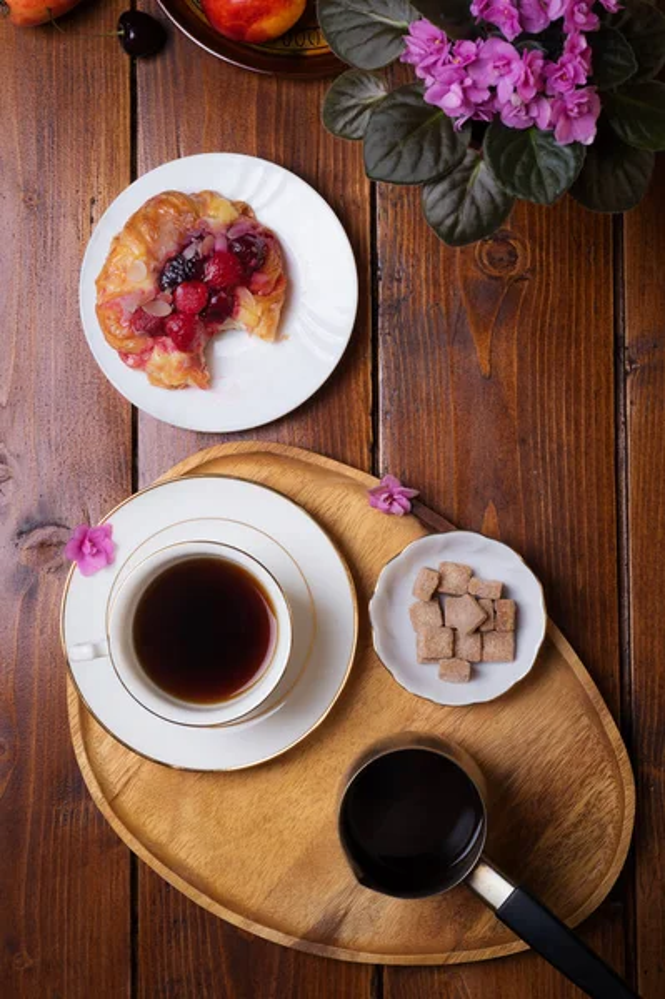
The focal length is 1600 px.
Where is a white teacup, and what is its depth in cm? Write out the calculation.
Pixel: (130, 660)
Edges: (72, 646), (290, 643)
Size in the image = sqrt((290 - 72)**2 + (646 - 643)**2) = 218 px
Real size ~ 10.7 cm
Distance from the camera = focal length * real size / size in the image = 1600 * 10.7 / 218 = 78.5 cm
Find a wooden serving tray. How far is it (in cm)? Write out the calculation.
Pixel: (294, 793)
Edges: (74, 728), (629, 818)
Size in the image = sqrt((629 - 74)**2 + (818 - 728)**2) = 562 px
Real size ~ 29.3 cm
Distance from the camera = focal length * real size / size in the image = 1600 * 29.3 / 562 = 83.4 cm
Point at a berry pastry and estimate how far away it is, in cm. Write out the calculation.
Pixel: (187, 283)
Edges: (119, 353), (254, 215)
Size in the image = sqrt((254 - 119)**2 + (353 - 215)**2) = 193 px
Real size ~ 10.0 cm
Distance from the camera = focal length * real size / size in the image = 1600 * 10.0 / 193 = 82.9 cm
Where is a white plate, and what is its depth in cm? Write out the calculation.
Pixel: (299, 583)
Edges: (202, 770), (245, 483)
Size in the image = sqrt((245 - 202)**2 + (770 - 483)**2) = 290 px
Real size ~ 14.8 cm
Distance from the camera = focal length * real size / size in the image = 1600 * 14.8 / 290 = 81.7 cm
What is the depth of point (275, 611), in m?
0.80
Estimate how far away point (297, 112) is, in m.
0.85
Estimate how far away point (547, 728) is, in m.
0.83
